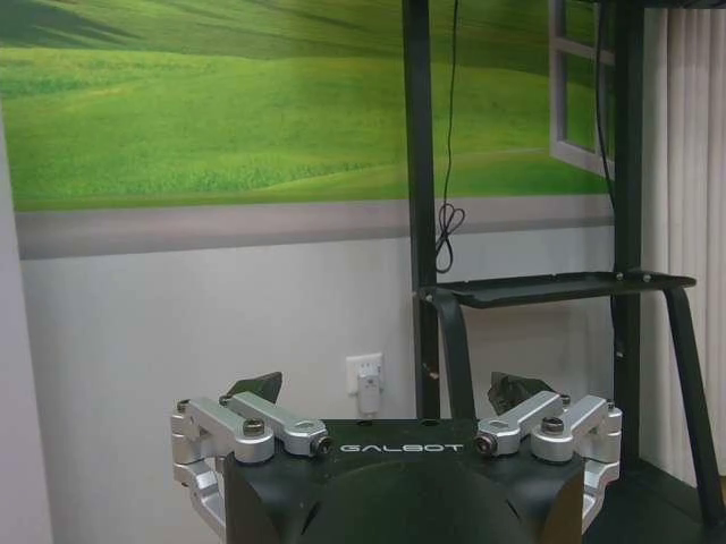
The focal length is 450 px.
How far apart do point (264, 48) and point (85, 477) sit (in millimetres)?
898

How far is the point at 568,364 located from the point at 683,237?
41.0 centimetres

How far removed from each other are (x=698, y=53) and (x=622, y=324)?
0.657m

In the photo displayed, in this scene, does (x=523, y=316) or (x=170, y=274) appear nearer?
(x=170, y=274)

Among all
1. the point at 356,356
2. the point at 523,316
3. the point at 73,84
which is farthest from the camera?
the point at 523,316

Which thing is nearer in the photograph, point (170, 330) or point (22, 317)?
point (22, 317)

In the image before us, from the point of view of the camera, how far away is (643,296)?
1074 mm

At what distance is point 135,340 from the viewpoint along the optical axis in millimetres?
850

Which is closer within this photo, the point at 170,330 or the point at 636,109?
the point at 170,330

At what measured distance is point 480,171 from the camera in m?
1.046

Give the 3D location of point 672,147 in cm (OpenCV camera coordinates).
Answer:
(71.8, -30.6, 103.7)

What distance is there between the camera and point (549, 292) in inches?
30.46

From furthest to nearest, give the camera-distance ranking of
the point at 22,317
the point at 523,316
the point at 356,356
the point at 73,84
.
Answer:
the point at 523,316
the point at 356,356
the point at 73,84
the point at 22,317

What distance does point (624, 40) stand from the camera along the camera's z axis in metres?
0.981

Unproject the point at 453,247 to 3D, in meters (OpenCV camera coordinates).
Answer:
(0.206, -0.072, 1.042)

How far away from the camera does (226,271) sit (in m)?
0.890

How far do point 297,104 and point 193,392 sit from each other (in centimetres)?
61.6

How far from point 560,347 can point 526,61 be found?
715 millimetres

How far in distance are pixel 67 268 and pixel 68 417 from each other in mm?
279

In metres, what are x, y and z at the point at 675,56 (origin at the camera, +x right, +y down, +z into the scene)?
(0.717, -0.514, 1.024)

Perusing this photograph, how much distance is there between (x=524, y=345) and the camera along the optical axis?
112.4 centimetres

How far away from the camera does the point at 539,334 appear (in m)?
1.137

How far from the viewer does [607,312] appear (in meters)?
1.197
